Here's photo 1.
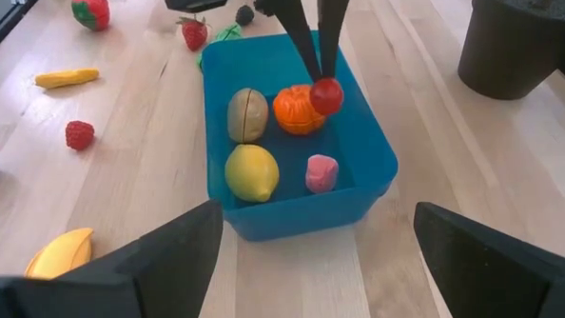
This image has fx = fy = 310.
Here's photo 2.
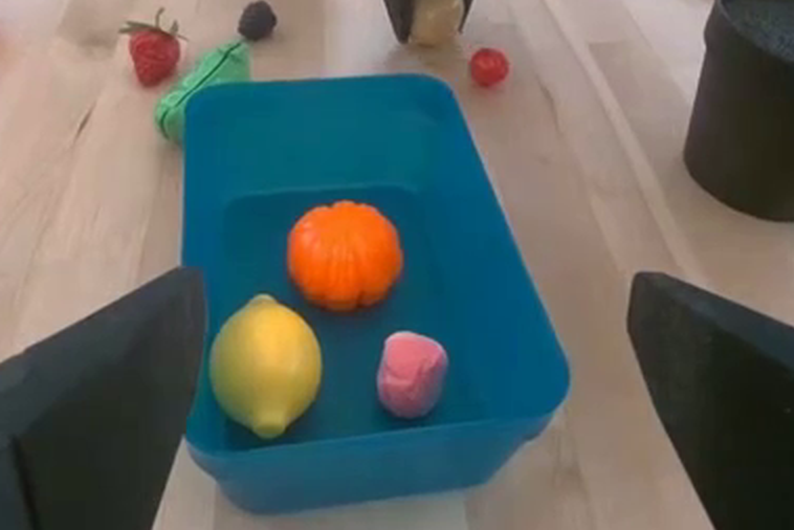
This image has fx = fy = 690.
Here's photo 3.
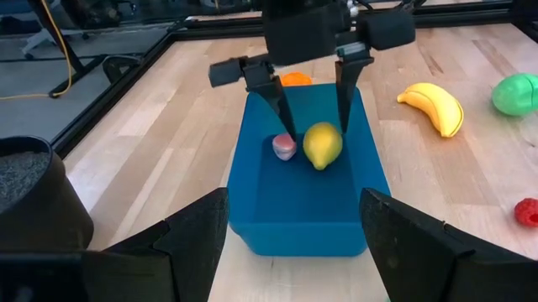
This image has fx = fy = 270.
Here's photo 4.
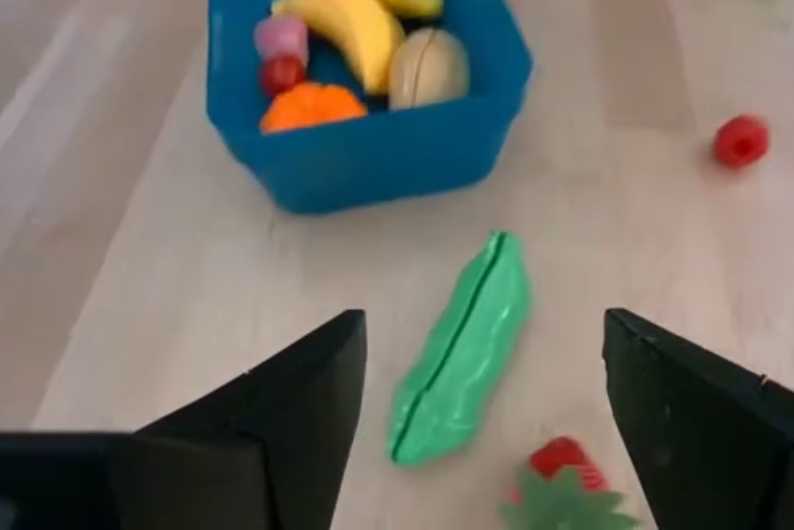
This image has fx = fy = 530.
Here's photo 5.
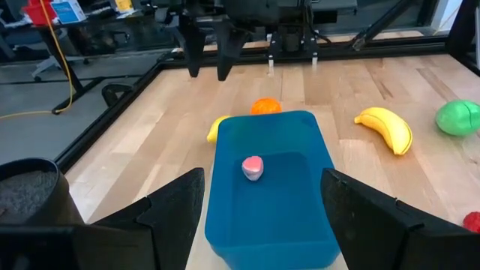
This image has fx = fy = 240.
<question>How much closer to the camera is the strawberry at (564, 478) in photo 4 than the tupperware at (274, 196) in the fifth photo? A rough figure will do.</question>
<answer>14 cm</answer>
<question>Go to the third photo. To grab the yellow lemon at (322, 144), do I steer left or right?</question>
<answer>right</answer>
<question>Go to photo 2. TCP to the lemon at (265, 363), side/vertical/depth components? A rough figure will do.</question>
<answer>4 cm to the left, then 9 cm down, then 12 cm forward</answer>
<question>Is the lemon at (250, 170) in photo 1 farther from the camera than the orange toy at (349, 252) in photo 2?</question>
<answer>no</answer>
